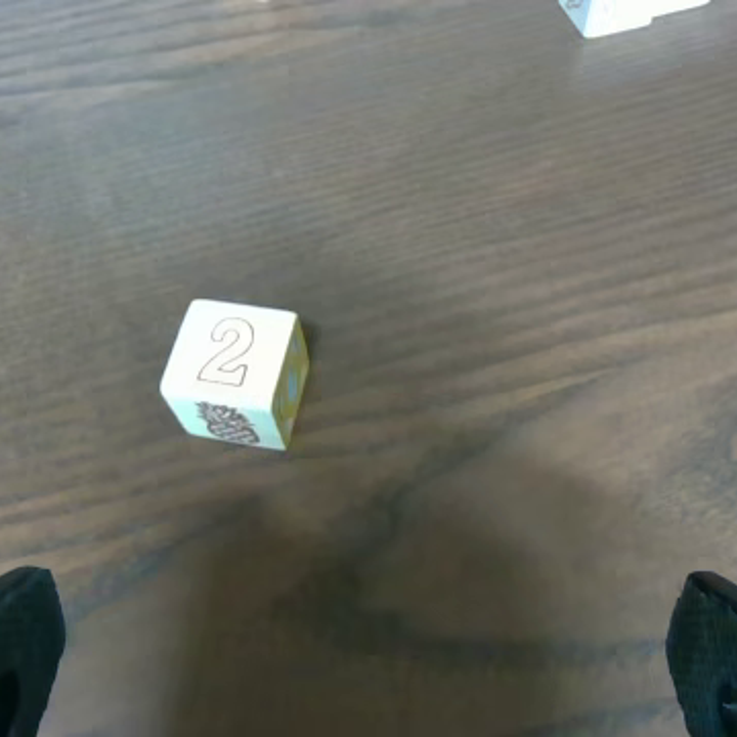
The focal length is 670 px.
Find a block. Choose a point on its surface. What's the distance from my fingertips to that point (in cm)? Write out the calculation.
Where the fingertips would meet: pixel (353, 604), depth ≈ 9.5 cm
Block: pixel (238, 361), depth ≈ 17.3 cm
Forward = object depth - fingertip depth = 17.3 - 9.5 = 7.8 cm
Right of the fingertips ≈ -3.1 cm
Down from the fingertips ≈ -3.6 cm
Total distance = √(forward² + right² + down²) = √(7.8² + (-3.1)² + (-3.6)²) = 9.1 cm
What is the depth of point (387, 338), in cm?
20.9
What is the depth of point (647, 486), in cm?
18.3
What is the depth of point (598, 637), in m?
0.17
